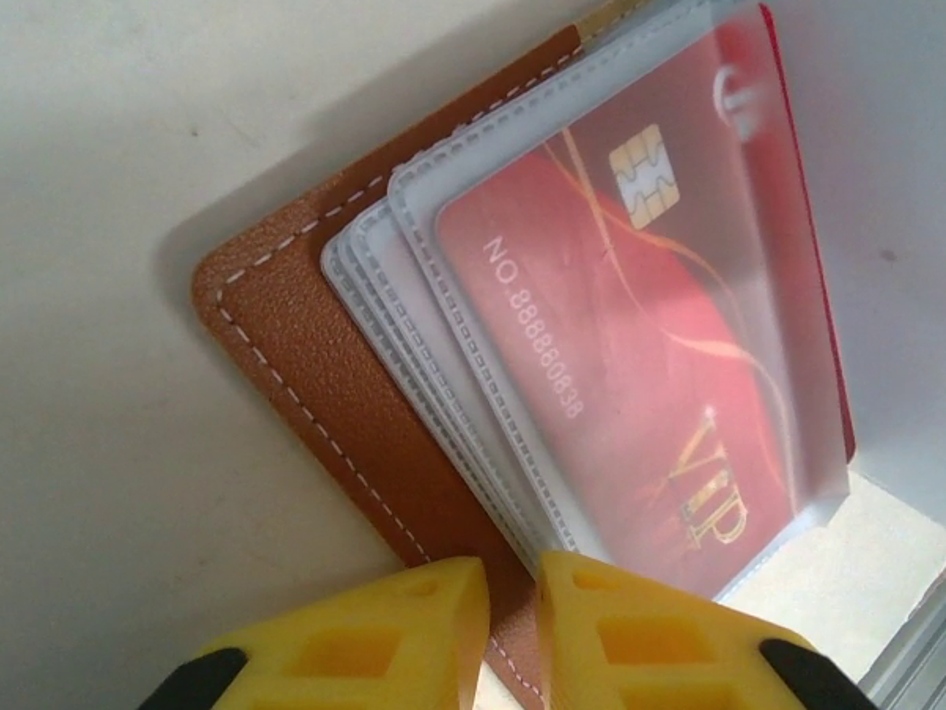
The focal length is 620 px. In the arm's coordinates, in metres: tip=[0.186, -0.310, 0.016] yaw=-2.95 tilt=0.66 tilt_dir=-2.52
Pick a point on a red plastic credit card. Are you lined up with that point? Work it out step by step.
Red plastic credit card: at (665, 351)
Going straight down, the gripper lands at: (500, 580)
Offset right in the picture ≈ 0.026 m
Offset up in the picture ≈ 0.033 m
Picture right, in the arm's axes = (cos(yaw), sin(yaw)) = (cos(-2.95), sin(-2.95)) = (-0.982, -0.190)
Picture up, in the arm's axes = (-sin(yaw), cos(yaw)) = (0.190, -0.982)
Move = offset right × picture right + offset up × picture up = 0.026 × (-0.982, -0.190) + 0.033 × (0.190, -0.982) = (-0.019, -0.037) m
Goal = tip + move = (0.186, -0.310) + (-0.019, -0.037) = (0.167, -0.347) m
Distance to move = √((-0.019)² + (-0.037)²) = 0.042 m
Lined up (within 0.02 m)? 0.042 ≥ 0.02, so no
